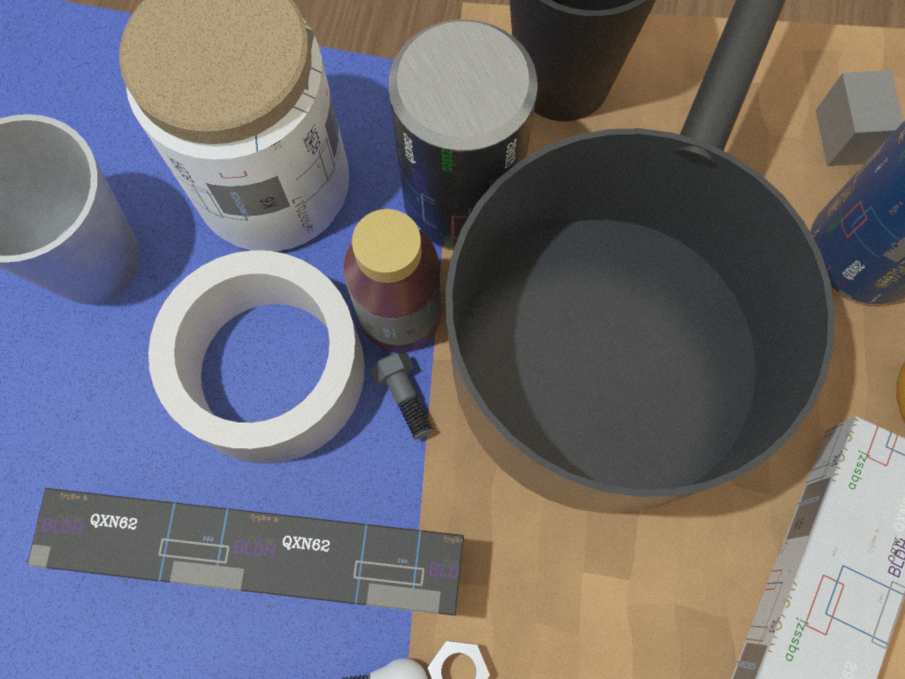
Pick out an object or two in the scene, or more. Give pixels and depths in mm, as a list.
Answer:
- block (858, 116): 481 mm
- bolt (403, 391): 463 mm

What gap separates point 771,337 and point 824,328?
63mm

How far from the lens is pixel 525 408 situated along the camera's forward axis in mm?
472

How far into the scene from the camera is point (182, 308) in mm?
443

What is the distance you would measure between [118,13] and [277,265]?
22.2 centimetres

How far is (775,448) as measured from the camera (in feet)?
1.226

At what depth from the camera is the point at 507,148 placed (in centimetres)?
40.0

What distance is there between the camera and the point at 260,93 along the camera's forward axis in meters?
0.380

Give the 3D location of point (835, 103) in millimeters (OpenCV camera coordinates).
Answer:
(213, -131, 499)

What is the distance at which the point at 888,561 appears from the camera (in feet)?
1.362

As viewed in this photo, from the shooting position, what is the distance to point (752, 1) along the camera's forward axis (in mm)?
421

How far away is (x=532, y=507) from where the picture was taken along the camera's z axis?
461mm

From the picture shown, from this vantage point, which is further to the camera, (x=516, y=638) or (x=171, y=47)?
(x=516, y=638)

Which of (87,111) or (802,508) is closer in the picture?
(802,508)

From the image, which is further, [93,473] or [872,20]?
[872,20]

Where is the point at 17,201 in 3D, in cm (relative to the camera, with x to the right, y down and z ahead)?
(-22.5, -7.2, 46.4)

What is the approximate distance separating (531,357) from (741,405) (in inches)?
4.45

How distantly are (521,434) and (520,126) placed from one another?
161mm
